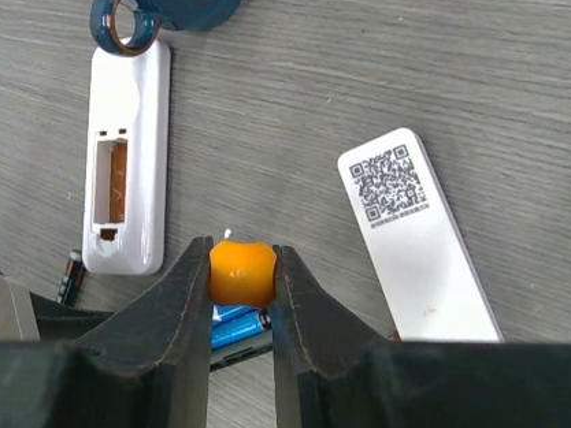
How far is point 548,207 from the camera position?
8.62 inches

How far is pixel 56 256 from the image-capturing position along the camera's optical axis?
323 millimetres

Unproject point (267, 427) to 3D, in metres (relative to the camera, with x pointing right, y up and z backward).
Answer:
(-0.009, -0.102, -0.262)

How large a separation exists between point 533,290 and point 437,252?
4.2 centimetres

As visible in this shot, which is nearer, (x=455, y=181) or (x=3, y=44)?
(x=455, y=181)

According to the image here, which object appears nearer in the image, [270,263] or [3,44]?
[270,263]

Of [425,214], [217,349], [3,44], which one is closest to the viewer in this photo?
[425,214]

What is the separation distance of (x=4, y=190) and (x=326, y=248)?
22.7 centimetres

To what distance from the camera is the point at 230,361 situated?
0.268 m

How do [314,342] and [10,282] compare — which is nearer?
[314,342]

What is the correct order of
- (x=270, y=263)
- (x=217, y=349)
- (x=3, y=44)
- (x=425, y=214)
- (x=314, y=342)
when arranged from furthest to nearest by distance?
(x=3, y=44), (x=217, y=349), (x=425, y=214), (x=270, y=263), (x=314, y=342)

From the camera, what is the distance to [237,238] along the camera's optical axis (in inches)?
10.77

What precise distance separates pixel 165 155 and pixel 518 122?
0.173 metres

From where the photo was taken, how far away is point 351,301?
0.816 feet

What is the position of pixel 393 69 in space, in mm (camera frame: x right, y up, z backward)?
(49, 67, -246)

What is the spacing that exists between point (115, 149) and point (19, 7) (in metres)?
0.149

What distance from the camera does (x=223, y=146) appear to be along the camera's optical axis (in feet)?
0.919

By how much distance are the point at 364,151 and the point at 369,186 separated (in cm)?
1.5

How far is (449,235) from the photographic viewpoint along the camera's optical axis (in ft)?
0.699

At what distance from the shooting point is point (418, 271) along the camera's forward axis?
0.217 metres

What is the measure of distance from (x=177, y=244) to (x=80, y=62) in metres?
0.137

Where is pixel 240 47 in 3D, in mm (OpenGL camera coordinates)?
(-24, 88, -279)

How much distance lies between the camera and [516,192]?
0.224m
